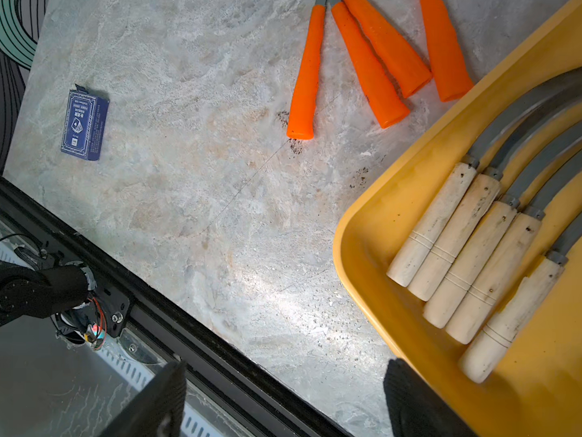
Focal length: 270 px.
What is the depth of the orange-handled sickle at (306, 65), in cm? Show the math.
Actual size ≈ 14.4 cm
Edge pixels: (299, 139), (312, 8)
Apparent size = √((312 − 299)² + (139 − 8)²) = 132 px
Depth = focal length × actual size ÷ apparent size = 270 × 14.4 ÷ 132 = 29.5 cm
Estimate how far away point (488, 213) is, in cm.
26.2
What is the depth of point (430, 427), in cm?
6.6
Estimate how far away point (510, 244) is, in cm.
25.3
